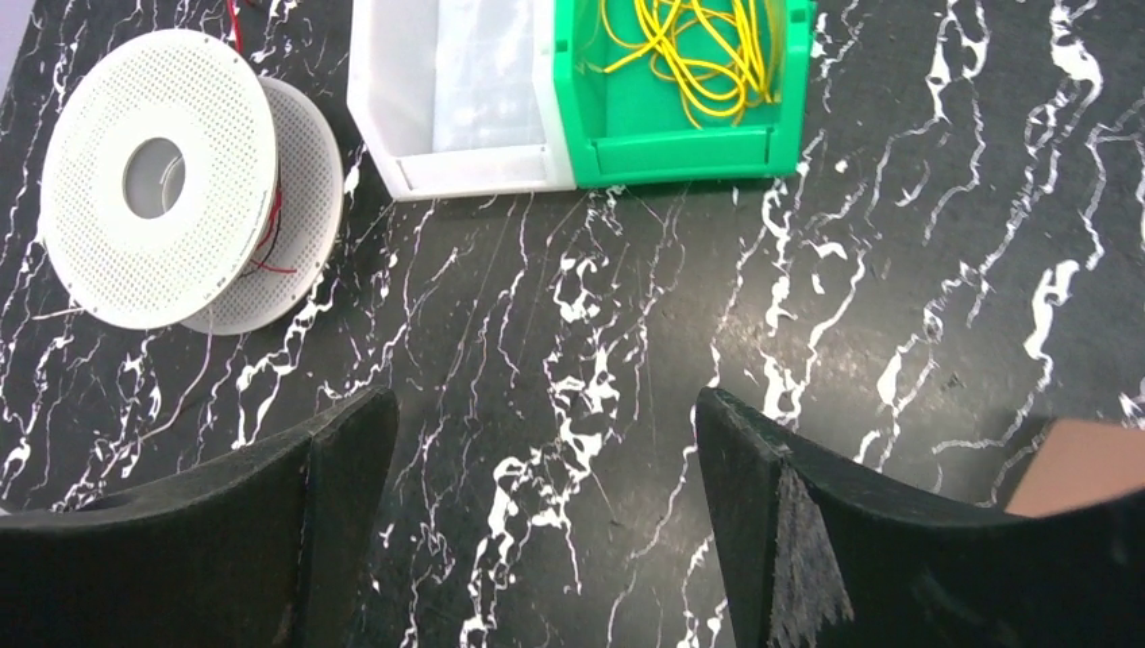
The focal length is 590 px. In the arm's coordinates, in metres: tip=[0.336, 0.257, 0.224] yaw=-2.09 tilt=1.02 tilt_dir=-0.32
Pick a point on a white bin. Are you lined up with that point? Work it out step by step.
White bin: pixel (451, 95)
Going straight down, the gripper lands at: (661, 397)
Gap right in the picture ≈ -0.137 m
Gap up in the picture ≈ 0.205 m
Picture right, in the arm's axes = (cos(yaw), sin(yaw)) = (cos(-2.09), sin(-2.09)) = (-0.496, -0.868)
Picture up, in the arm's axes = (-sin(yaw), cos(yaw)) = (0.868, -0.496)
Move = gap right * picture right + gap up * picture up = -0.137 * (-0.496, -0.868) + 0.205 * (0.868, -0.496) = (0.246, 0.017) m
Target = tip + move = (0.336, 0.257) + (0.246, 0.017) = (0.582, 0.274) m
Length of the move = sqrt(0.246^2 + 0.017^2) = 0.247 m
Lined up (within 0.02 m)? 0.247 >= 0.02, so no
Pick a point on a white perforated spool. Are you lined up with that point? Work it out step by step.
White perforated spool: pixel (263, 290)
Going straight down, the gripper lands at: (661, 397)
Gap right in the picture ≈ -0.287 m
Gap up in the picture ≈ 0.079 m
Picture right, in the arm's axes = (cos(yaw), sin(yaw)) = (cos(-2.09), sin(-2.09)) = (-0.496, -0.868)
Picture up, in the arm's axes = (-sin(yaw), cos(yaw)) = (0.868, -0.496)
Move = gap right * picture right + gap up * picture up = -0.287 * (-0.496, -0.868) + 0.079 * (0.868, -0.496) = (0.211, 0.210) m
Target = tip + move = (0.336, 0.257) + (0.211, 0.210) = (0.547, 0.467) m
Length of the move = sqrt(0.211^2 + 0.210^2) = 0.298 m
Lined up (within 0.02 m)? 0.298 >= 0.02, so no
